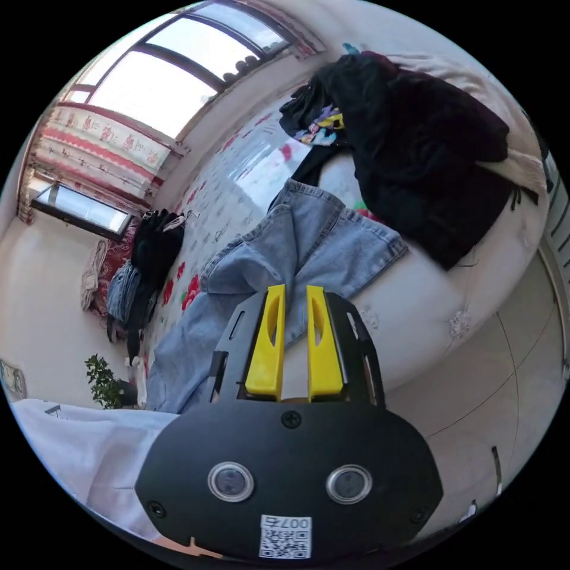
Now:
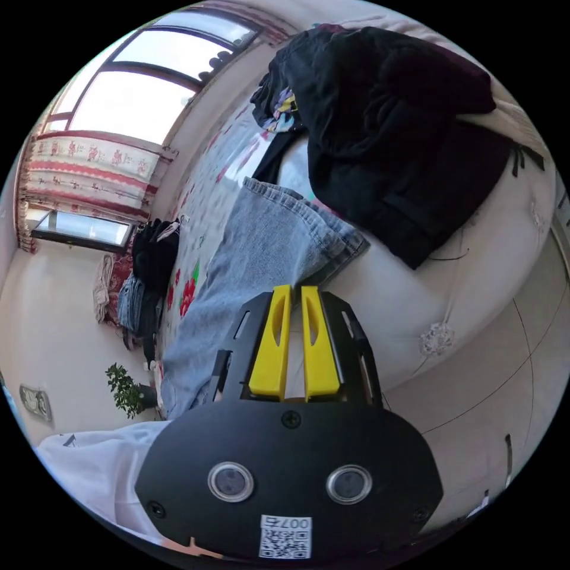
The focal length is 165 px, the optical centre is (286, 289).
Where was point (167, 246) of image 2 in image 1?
[172, 238]
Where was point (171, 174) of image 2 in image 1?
[179, 170]
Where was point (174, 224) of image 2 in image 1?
[181, 217]
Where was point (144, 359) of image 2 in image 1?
[126, 354]
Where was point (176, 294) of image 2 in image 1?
[177, 288]
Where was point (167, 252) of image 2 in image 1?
[172, 244]
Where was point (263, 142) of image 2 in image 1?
[295, 152]
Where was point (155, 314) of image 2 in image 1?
[147, 307]
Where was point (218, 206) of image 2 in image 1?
[242, 203]
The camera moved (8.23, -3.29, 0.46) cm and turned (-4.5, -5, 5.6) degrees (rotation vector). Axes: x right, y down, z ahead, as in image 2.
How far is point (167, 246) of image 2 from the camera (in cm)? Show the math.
Match in image 1: (172, 238)
Lens distortion: too large to triangulate
Depth ≈ 71.4 cm
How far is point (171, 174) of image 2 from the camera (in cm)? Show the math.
Match in image 1: (179, 170)
Lens distortion: too large to triangulate
Depth ≈ 117.2 cm
